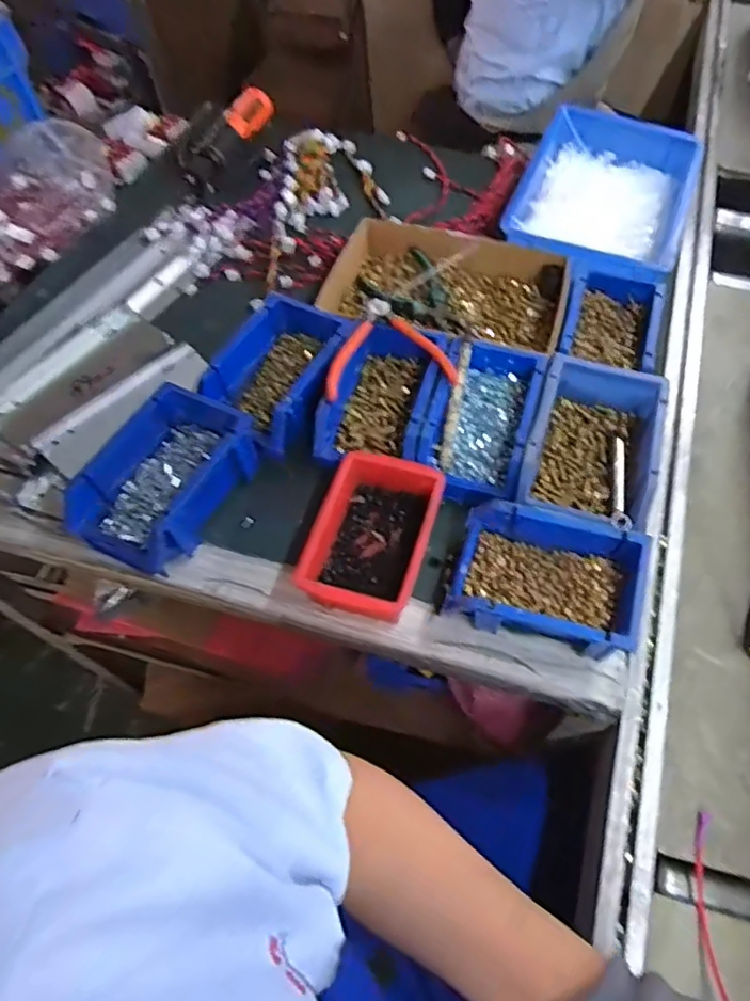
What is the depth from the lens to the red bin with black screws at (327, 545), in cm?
55.7
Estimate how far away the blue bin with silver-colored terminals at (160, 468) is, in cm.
56.1
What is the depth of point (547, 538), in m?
0.498
